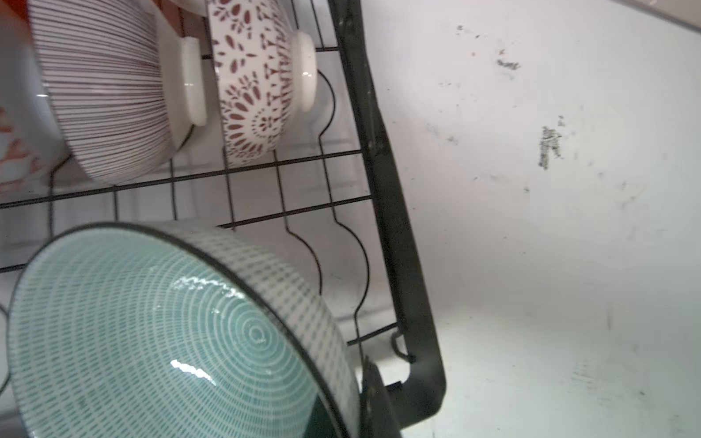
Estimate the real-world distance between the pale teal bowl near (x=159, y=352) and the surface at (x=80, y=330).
about 27 millimeters

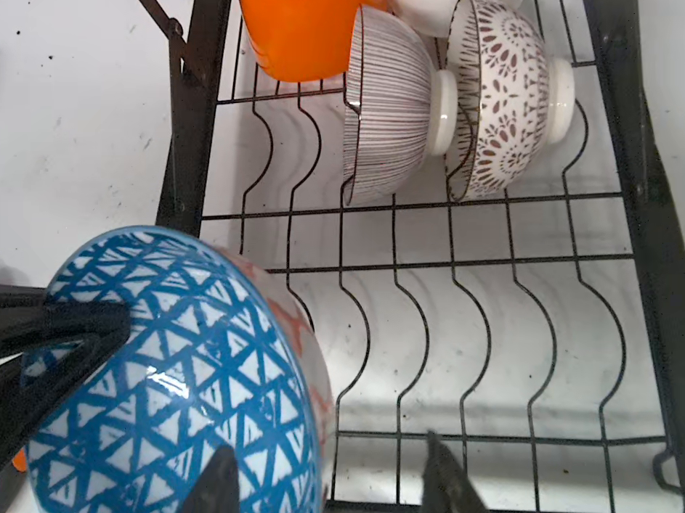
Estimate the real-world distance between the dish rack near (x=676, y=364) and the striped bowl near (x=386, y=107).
about 189 millimeters

